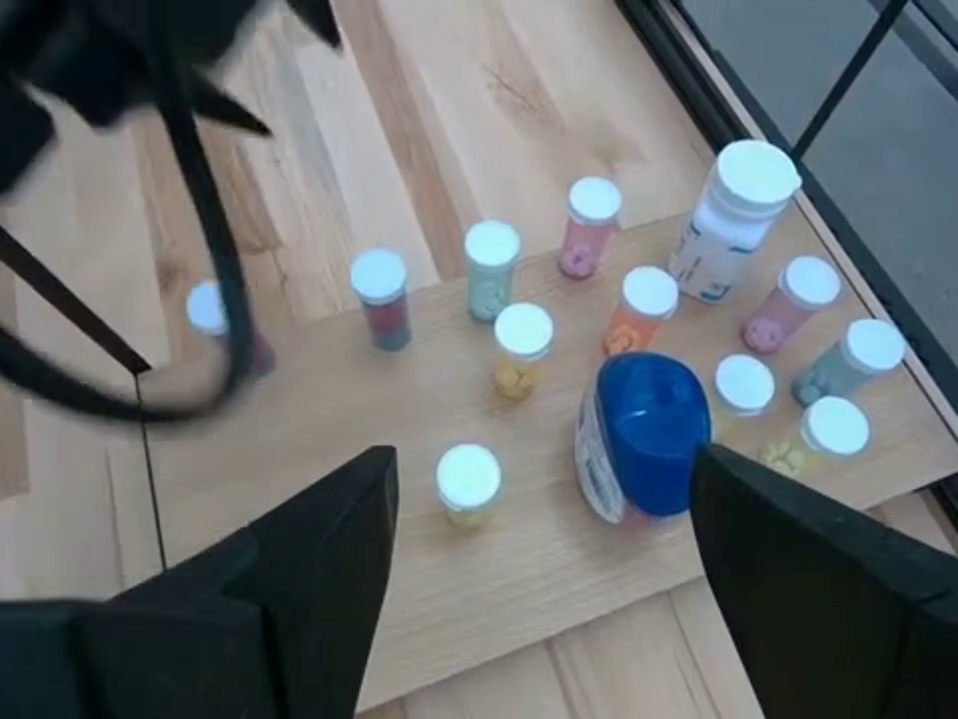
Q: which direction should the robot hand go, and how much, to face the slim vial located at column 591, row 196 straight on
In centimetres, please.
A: Right: 4.2 centimetres, up: 1.8 centimetres.
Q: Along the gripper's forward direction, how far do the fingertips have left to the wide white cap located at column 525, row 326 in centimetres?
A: 18.9 centimetres.
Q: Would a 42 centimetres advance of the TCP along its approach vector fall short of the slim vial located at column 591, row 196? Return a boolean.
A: False
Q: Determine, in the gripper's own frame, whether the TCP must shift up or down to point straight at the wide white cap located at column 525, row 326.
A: Down.
